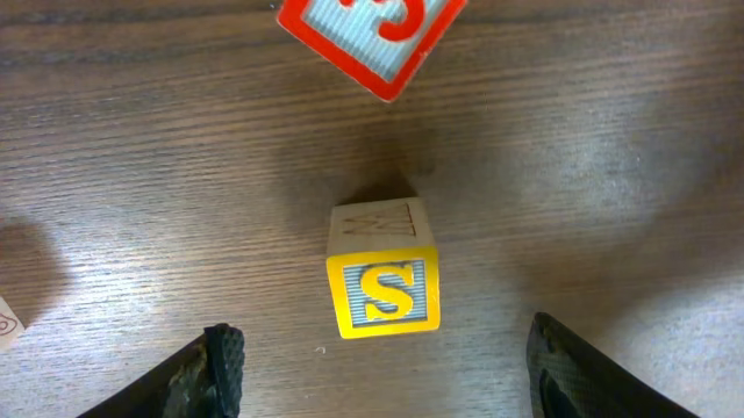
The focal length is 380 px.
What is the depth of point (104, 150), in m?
0.118
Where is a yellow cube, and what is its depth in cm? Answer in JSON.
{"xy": [384, 259], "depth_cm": 10.1}
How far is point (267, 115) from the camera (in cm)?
11.5
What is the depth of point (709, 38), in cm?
10.9
